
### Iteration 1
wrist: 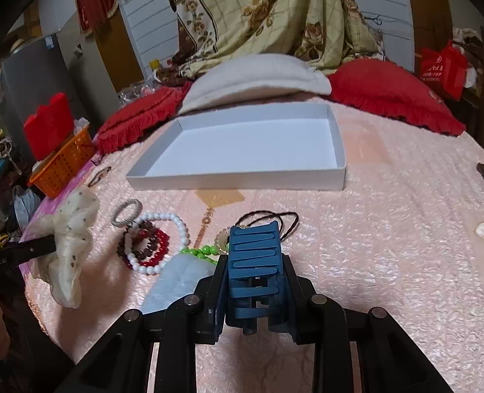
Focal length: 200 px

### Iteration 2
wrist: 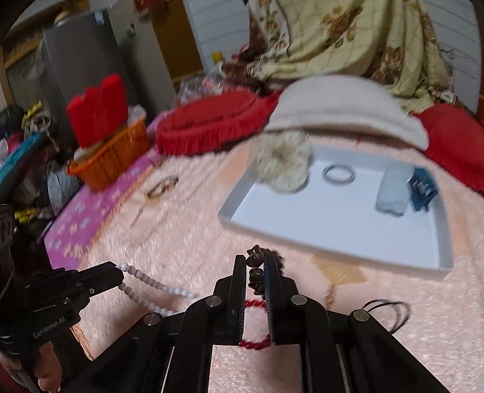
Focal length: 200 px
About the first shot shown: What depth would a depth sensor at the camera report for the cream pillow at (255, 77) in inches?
16.8
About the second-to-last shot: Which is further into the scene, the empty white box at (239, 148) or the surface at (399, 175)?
empty white box at (239, 148)
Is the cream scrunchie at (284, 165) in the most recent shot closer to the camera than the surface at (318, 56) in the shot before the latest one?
yes
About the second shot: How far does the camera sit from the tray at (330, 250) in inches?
8.1
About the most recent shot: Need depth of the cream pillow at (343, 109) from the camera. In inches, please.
14.6
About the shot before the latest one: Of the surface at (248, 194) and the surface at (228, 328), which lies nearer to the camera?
surface at (228, 328)
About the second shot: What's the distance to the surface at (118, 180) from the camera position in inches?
21.3
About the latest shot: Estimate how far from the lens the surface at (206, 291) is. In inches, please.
9.1
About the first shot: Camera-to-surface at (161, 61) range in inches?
41.7
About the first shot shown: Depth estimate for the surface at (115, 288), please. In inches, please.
7.4
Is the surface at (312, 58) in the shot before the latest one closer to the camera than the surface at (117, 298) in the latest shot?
no
